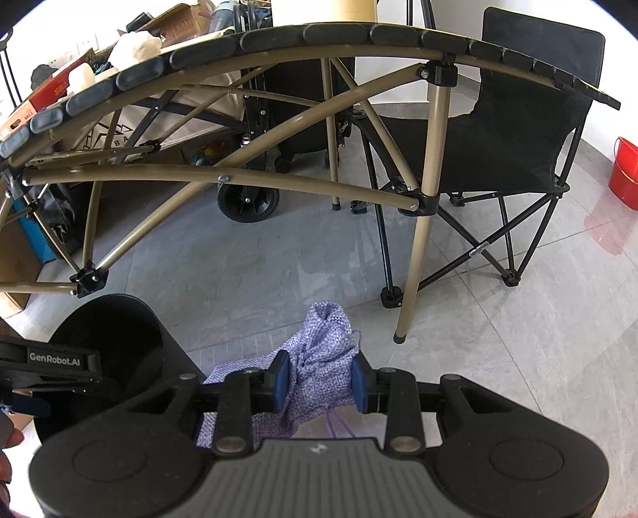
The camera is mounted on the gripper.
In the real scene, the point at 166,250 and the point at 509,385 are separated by 35.5 inches, point to point.
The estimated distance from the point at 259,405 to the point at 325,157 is 38.3 inches.
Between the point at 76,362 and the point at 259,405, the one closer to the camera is the point at 259,405.
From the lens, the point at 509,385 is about 18.0 inches away.
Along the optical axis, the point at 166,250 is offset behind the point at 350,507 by 28.4 inches.
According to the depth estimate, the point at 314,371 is 4.9 inches from the camera.
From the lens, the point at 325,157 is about 36.9 inches away.
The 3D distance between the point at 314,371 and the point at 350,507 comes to 3.4 inches.
